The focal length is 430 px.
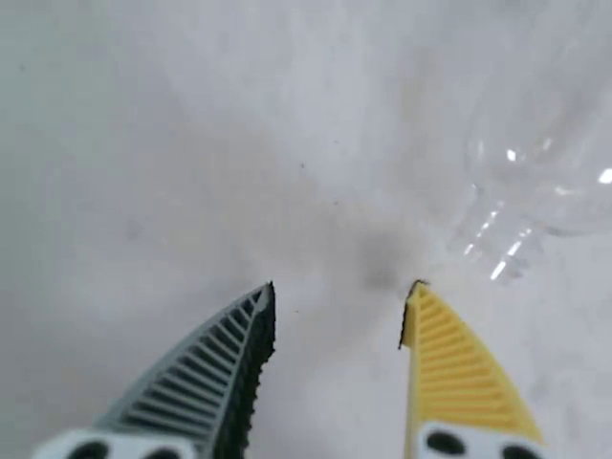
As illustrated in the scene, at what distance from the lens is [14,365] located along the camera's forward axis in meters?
0.193

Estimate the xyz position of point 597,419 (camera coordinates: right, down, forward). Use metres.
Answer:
(0.112, 0.073, 0.166)

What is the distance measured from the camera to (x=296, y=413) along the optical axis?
18.4cm

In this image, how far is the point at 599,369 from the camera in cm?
16.1

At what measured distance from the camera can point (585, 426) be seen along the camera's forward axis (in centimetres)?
16.7

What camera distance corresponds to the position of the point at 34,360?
19.3cm

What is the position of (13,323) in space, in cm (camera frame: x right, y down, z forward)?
(-12.8, 4.1, 18.8)

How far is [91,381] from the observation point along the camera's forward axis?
19.3cm

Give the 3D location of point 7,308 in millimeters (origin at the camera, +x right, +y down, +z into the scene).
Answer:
(-128, 33, 184)

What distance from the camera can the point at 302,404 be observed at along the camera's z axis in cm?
18.3

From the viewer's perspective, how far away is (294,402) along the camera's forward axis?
7.22 inches

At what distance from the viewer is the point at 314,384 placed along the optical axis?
18.0 centimetres
